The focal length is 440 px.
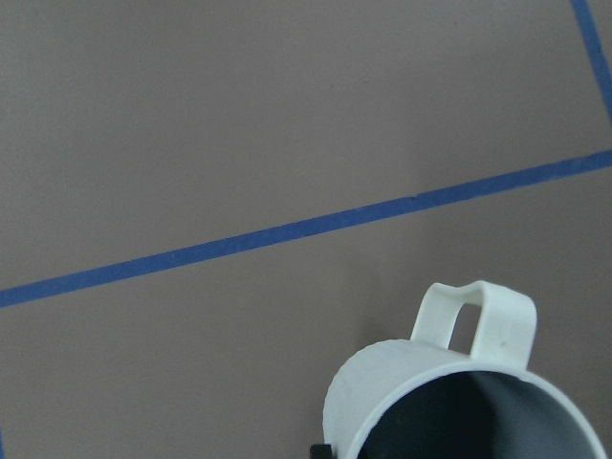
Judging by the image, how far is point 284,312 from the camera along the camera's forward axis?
0.847 ft

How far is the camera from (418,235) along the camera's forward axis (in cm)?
26.2

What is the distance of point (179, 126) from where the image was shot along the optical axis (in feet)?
0.888

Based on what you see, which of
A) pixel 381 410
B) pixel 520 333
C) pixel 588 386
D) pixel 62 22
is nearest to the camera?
pixel 381 410

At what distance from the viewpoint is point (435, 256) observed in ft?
0.854

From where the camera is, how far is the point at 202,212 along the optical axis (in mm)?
265

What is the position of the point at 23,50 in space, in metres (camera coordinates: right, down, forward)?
(-0.178, -0.114, 0.277)

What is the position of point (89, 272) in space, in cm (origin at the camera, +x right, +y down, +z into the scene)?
(-12.8, 2.3, 26.2)

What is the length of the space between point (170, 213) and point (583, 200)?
245mm

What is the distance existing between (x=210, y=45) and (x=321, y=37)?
6.9 cm

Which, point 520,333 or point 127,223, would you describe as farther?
point 127,223

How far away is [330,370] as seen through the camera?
0.836 feet

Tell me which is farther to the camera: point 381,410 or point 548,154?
point 548,154

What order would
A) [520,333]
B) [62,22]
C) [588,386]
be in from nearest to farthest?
[520,333]
[588,386]
[62,22]

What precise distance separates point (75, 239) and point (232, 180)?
0.328 feet

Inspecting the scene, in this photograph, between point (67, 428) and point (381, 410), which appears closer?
point (381, 410)

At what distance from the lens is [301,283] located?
0.260 metres

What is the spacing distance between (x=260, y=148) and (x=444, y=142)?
111 millimetres

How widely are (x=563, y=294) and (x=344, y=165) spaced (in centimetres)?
14.7

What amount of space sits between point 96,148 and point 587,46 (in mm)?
308

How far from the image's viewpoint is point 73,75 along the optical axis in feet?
0.903

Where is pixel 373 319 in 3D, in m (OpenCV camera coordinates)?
(0.039, 0.051, 0.257)

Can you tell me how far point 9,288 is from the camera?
261 mm
